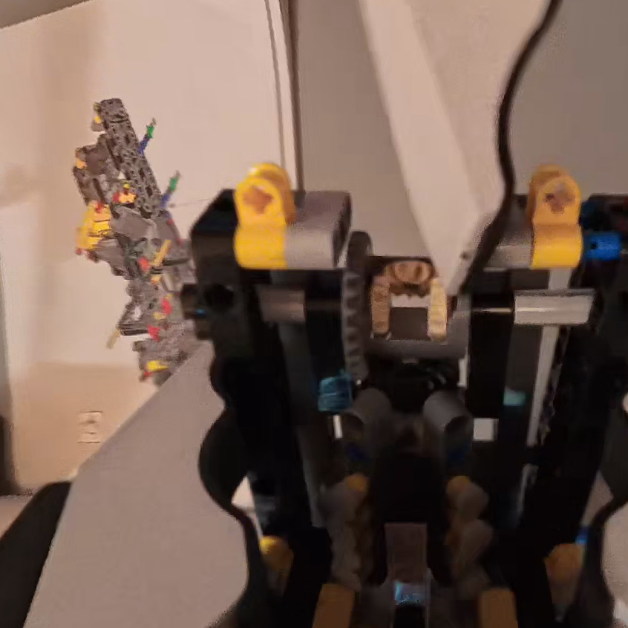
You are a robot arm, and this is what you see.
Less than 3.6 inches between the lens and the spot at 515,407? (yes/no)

No.

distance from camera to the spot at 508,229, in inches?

Approximately 3.8 inches.

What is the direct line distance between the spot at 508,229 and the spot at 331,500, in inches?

Approximately 2.5 inches.

